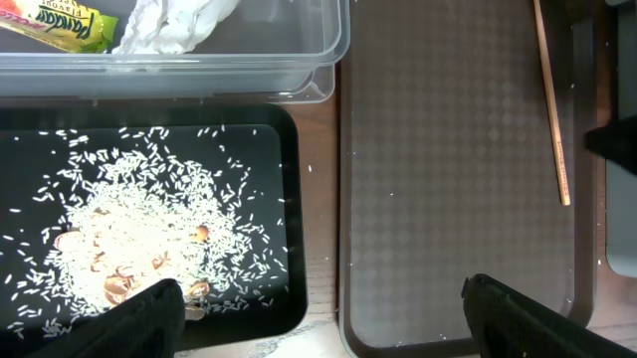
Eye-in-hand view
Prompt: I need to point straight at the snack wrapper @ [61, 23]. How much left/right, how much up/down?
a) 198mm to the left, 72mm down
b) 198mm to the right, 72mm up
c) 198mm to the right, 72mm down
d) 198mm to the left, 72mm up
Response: d

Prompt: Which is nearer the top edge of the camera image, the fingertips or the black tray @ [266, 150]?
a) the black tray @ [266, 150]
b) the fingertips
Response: a

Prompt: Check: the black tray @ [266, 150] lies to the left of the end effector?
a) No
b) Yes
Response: b

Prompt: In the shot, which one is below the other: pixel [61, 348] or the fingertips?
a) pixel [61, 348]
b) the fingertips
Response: a

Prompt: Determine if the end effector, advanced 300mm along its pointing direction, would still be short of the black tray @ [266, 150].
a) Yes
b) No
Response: b

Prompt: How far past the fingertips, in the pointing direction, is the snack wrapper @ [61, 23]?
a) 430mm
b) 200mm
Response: b

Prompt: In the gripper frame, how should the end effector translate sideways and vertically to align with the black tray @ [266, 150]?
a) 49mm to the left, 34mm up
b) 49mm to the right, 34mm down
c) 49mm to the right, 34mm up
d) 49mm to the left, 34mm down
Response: d

